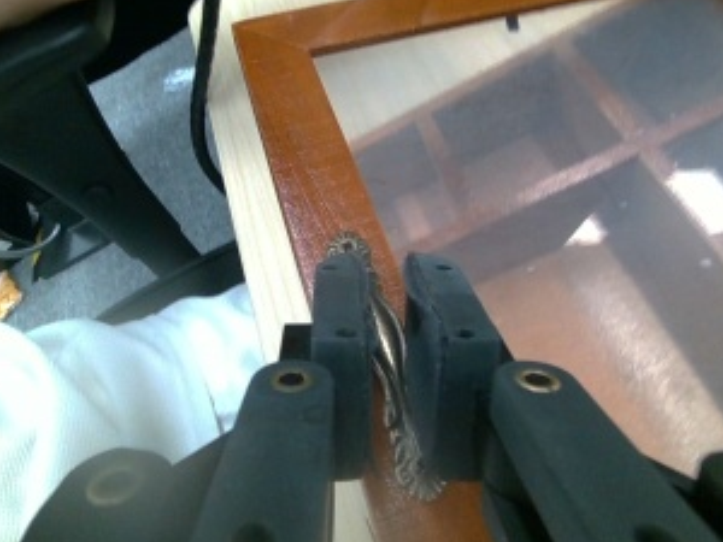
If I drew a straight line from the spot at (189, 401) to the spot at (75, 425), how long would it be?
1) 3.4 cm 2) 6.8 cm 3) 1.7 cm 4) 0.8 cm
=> 2
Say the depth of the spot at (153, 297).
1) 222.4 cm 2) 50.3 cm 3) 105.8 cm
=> 2
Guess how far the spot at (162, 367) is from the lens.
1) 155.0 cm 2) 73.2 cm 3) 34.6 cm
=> 3
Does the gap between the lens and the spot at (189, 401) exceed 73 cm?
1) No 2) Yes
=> 1
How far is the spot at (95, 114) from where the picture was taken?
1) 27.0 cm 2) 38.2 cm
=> 2
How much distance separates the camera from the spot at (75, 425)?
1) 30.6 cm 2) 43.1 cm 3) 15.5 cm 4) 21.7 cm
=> 1
